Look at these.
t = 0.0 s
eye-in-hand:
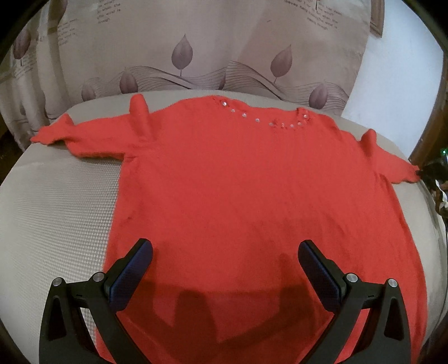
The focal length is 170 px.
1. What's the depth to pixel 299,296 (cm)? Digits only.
9.9
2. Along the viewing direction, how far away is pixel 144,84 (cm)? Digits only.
35.0
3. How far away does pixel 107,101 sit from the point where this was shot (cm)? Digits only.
31.5
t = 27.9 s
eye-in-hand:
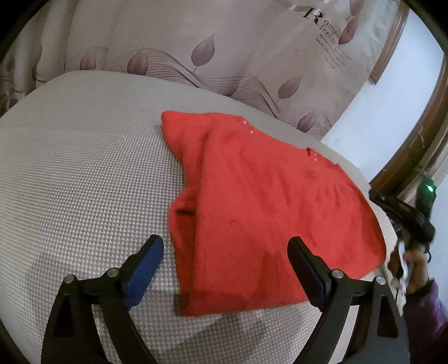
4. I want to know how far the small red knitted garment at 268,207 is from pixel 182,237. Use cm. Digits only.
8.5
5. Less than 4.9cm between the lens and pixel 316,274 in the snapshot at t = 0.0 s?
no
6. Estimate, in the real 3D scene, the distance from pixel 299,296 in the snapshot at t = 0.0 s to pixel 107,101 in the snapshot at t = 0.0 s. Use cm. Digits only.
50.7
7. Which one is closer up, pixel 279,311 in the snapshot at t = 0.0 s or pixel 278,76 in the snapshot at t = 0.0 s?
pixel 279,311 in the snapshot at t = 0.0 s
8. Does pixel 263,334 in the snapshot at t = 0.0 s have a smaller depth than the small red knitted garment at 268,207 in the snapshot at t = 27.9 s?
yes
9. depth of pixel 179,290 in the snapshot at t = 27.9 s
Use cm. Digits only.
9.5
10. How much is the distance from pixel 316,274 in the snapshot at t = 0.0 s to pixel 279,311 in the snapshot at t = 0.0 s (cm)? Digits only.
4.3
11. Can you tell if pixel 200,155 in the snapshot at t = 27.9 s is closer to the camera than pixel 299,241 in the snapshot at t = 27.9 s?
no
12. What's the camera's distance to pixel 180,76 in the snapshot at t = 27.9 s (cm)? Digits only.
35.1
